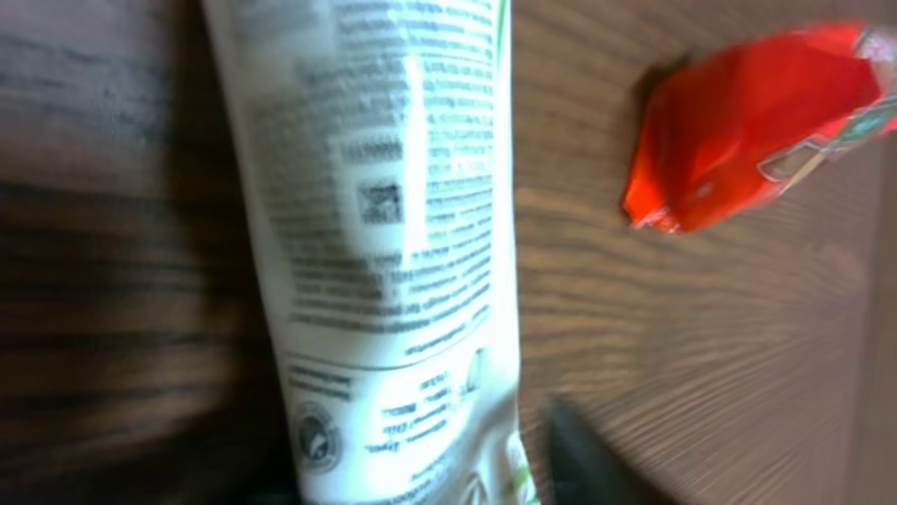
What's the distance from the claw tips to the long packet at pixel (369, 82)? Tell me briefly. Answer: Straight-line range from the fingertips to the long packet at pixel (369, 82): 7 cm.
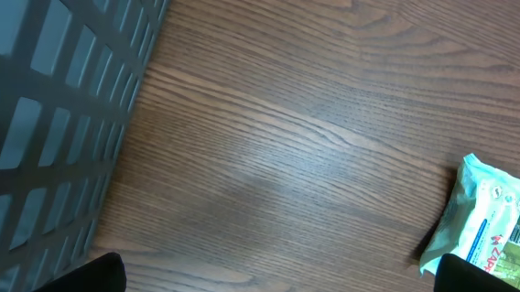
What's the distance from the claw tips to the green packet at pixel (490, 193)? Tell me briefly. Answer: Straight-line range from the fingertips to the green packet at pixel (490, 193): 27 cm.
